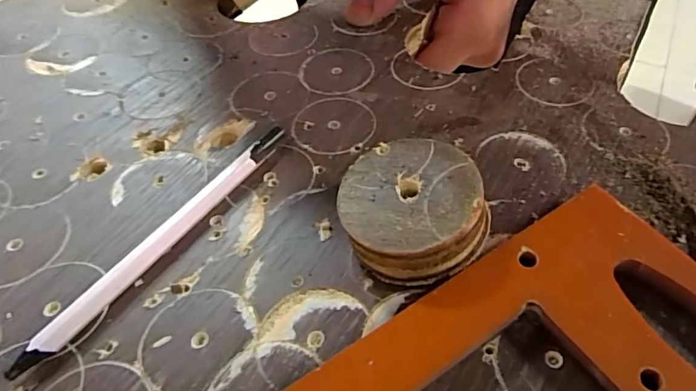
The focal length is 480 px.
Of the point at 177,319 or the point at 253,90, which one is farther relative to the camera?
the point at 253,90

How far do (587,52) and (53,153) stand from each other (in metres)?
0.239

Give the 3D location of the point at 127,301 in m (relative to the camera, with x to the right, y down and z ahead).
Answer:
(-0.068, 0.034, 0.163)

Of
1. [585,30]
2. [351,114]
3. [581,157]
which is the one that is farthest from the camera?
[585,30]

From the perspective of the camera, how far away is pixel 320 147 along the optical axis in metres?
0.200

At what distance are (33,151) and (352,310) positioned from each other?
15.2 cm

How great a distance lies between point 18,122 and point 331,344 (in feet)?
0.571

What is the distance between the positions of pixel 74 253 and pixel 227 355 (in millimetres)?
71

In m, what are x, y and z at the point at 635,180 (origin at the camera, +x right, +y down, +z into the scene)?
(0.109, -0.006, 0.169)

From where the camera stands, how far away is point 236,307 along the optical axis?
0.156m

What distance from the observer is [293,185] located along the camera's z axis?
187 millimetres

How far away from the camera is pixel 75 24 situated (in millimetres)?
281

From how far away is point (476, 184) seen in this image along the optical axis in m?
0.147

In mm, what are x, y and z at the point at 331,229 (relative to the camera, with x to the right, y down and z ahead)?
(-5, 12, 170)

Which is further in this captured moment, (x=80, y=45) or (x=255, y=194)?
(x=80, y=45)

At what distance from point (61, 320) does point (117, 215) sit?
0.045m

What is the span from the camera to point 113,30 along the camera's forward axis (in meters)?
0.272

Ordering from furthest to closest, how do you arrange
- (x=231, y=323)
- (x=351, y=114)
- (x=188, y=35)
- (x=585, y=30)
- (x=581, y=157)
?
(x=188, y=35) → (x=585, y=30) → (x=351, y=114) → (x=581, y=157) → (x=231, y=323)

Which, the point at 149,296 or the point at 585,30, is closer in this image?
the point at 149,296

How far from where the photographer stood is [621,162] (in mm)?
175

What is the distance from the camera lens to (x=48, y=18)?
11.22 inches

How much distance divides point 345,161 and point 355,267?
1.97 inches

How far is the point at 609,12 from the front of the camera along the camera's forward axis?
24.3cm
